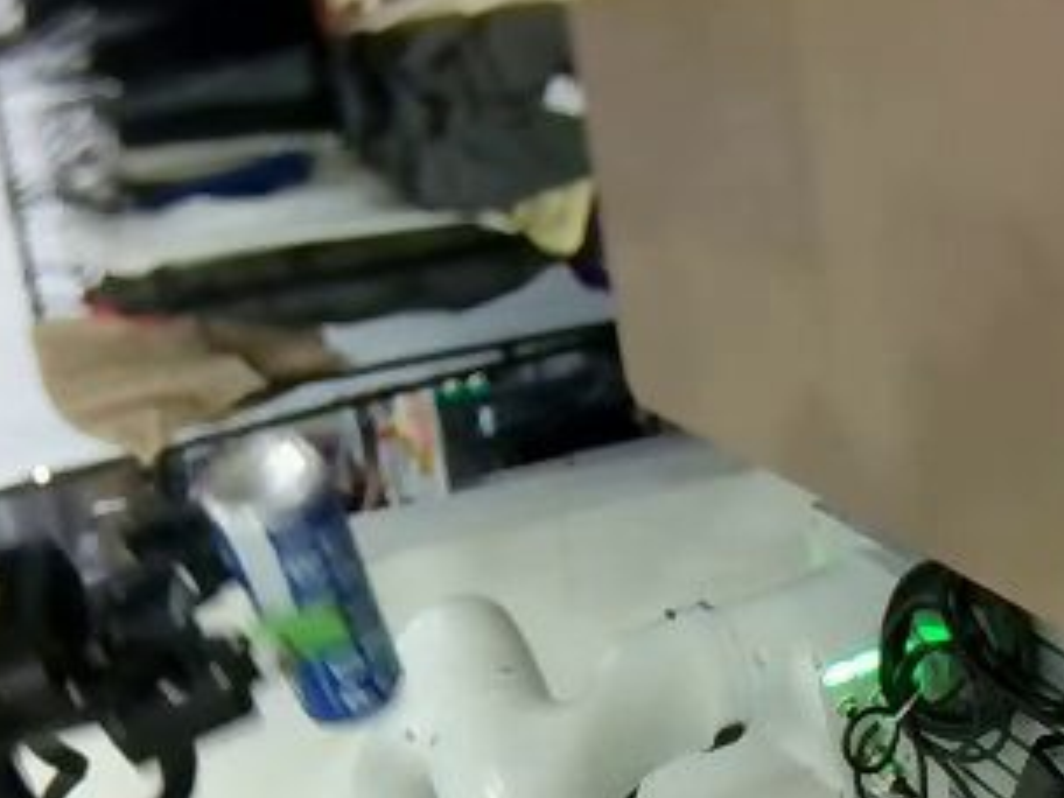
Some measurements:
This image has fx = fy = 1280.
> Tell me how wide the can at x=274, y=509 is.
~4.5 cm
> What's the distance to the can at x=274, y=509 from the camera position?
~49.4 cm
